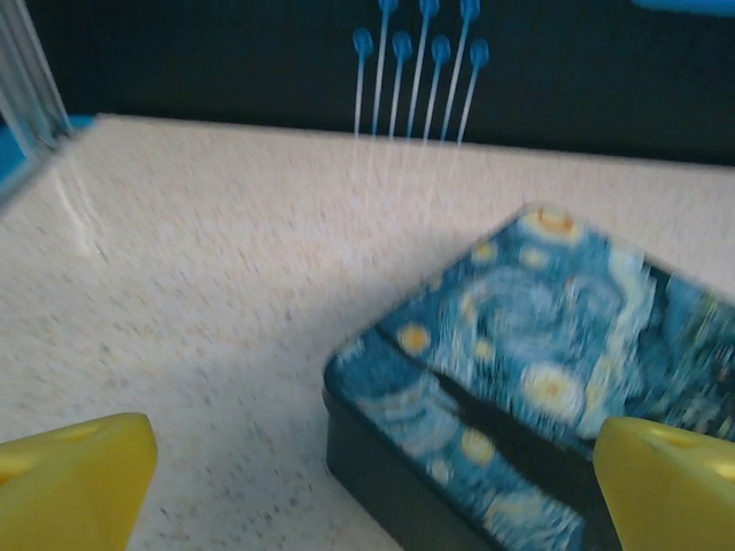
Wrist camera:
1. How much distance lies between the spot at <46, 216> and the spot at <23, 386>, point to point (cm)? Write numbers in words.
Fifteen centimetres
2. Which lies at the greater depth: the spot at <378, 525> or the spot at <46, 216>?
The spot at <46, 216>
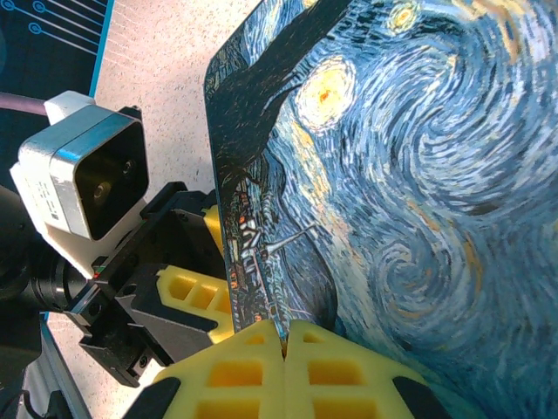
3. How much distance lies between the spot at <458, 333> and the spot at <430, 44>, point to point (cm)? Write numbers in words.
Seven centimetres
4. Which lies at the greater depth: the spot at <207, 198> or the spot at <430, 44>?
The spot at <207, 198>
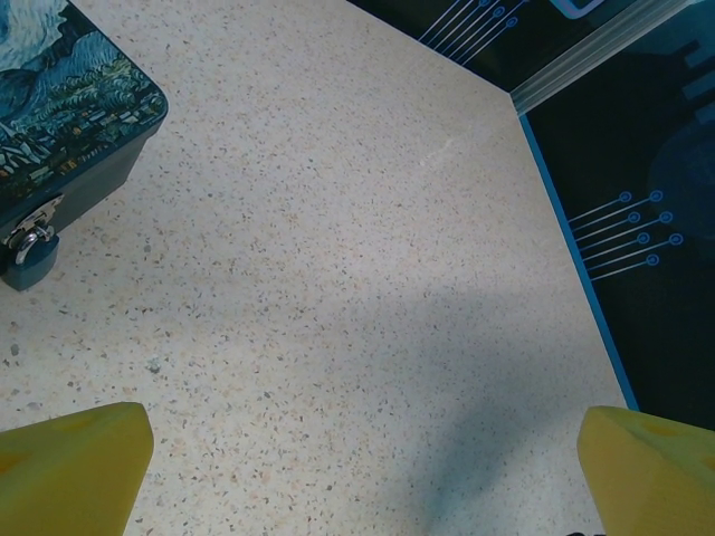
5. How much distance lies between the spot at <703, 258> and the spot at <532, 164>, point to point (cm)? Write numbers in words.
Twenty-eight centimetres
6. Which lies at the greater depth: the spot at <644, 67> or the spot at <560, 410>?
The spot at <644, 67>
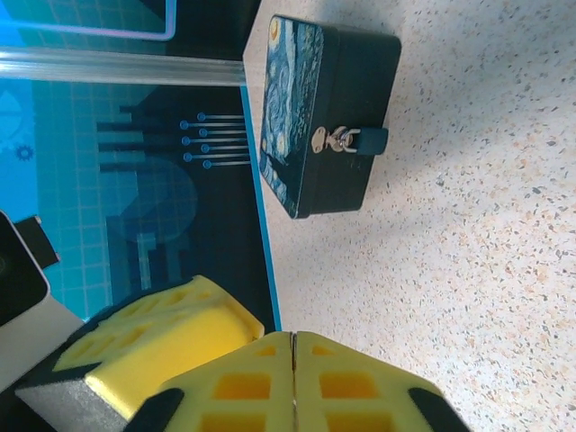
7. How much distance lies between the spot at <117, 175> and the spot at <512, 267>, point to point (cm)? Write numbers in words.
Sixty-nine centimetres
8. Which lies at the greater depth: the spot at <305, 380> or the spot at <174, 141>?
The spot at <174, 141>
